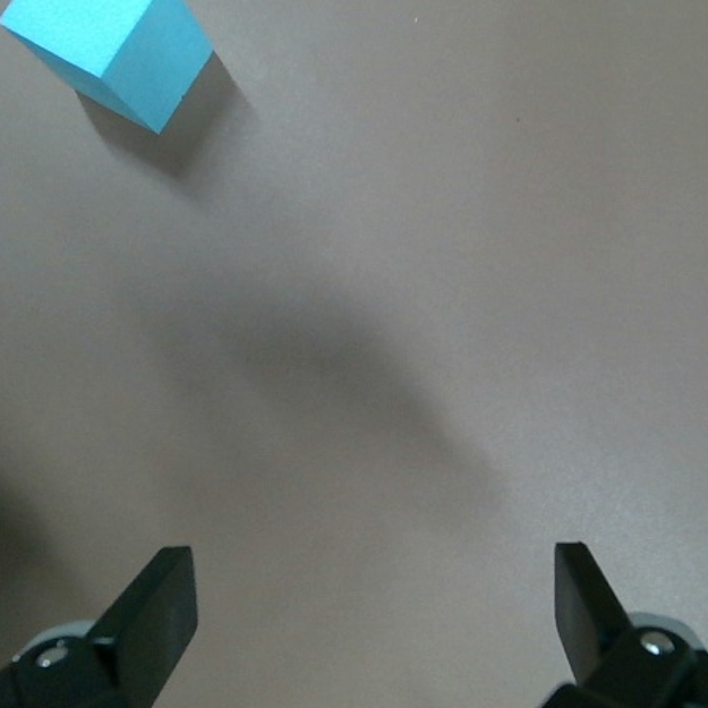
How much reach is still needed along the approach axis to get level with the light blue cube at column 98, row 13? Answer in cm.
Close to 14.2 centimetres.
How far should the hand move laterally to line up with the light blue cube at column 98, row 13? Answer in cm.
Roughly 13.5 centimetres left for the light blue cube at column 98, row 13.
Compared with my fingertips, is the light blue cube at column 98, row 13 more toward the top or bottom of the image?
The light blue cube at column 98, row 13 is nearer the top of the image than the fingertips.
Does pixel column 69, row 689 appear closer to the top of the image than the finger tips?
No.
